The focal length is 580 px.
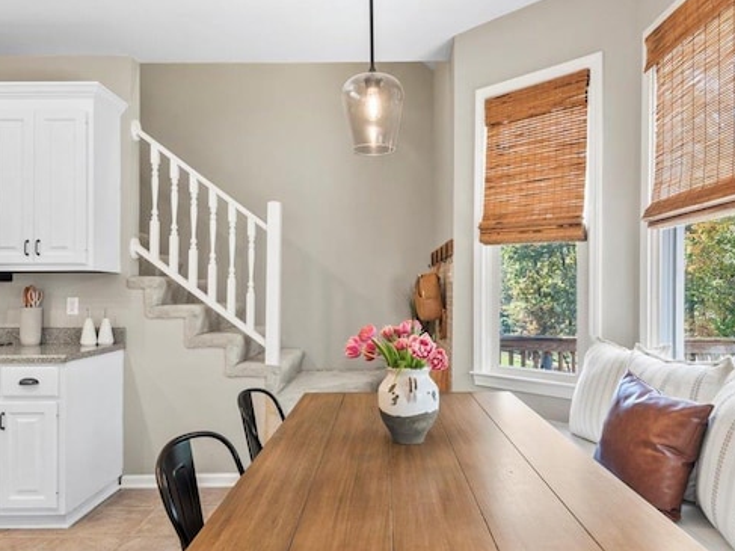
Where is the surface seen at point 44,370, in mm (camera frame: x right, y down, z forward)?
(-1710, 505, 3092)

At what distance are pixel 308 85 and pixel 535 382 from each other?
3.07 m

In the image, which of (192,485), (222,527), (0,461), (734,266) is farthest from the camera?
(0,461)

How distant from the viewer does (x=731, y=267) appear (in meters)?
2.28

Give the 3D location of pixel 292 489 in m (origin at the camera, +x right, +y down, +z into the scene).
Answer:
(-0.18, 0.51, 1.36)

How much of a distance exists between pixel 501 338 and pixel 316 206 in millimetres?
2094

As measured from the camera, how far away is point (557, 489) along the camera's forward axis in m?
1.35

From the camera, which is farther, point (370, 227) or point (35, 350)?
point (370, 227)

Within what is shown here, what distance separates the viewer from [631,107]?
290 cm

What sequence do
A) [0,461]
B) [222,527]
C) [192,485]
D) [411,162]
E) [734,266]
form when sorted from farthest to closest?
[411,162]
[0,461]
[734,266]
[192,485]
[222,527]

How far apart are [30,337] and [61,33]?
1.87m

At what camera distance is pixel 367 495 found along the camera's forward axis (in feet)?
4.29

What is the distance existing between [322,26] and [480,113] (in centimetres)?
112

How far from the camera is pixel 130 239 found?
3.85 metres

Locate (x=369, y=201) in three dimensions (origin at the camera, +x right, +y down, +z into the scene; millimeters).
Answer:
(15, -615, 4844)

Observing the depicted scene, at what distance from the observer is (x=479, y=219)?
351 cm

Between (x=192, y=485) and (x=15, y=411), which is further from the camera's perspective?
(x=15, y=411)

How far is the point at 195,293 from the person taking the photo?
3872 millimetres

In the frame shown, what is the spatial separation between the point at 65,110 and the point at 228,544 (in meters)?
3.23

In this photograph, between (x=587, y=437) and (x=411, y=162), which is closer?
(x=587, y=437)

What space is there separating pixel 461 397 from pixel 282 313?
2.56 meters

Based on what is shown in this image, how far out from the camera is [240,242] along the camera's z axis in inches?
189

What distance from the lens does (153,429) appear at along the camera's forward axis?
3767mm
